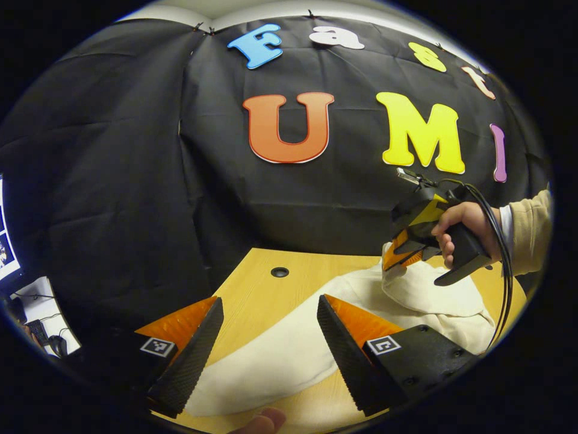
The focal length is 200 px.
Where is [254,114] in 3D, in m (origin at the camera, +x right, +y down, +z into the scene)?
(-0.107, -0.393, 0.560)

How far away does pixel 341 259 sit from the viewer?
60.5 cm

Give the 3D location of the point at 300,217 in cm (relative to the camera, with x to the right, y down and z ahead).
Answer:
(3.6, 0.1, 62.1)

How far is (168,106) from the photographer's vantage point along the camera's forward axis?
49.7 centimetres

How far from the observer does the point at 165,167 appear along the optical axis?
55.6 centimetres

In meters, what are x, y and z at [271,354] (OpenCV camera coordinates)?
(-0.023, 0.267, 0.250)

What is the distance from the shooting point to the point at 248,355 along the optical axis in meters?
0.241

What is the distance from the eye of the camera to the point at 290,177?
0.594 meters

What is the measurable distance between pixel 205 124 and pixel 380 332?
0.735 metres

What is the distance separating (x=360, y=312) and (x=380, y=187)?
0.521 metres

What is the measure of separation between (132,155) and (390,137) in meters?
0.832

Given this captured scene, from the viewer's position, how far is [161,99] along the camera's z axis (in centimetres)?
46.2

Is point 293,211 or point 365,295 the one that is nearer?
point 365,295

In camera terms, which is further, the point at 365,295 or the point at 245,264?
the point at 245,264

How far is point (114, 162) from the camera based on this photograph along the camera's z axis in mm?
409

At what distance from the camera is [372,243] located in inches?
23.42

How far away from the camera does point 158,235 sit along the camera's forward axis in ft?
1.896

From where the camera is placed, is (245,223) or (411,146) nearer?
(411,146)

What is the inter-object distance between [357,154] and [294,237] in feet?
1.214

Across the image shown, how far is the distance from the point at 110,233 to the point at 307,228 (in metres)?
0.687

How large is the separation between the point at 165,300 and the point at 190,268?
20.6cm
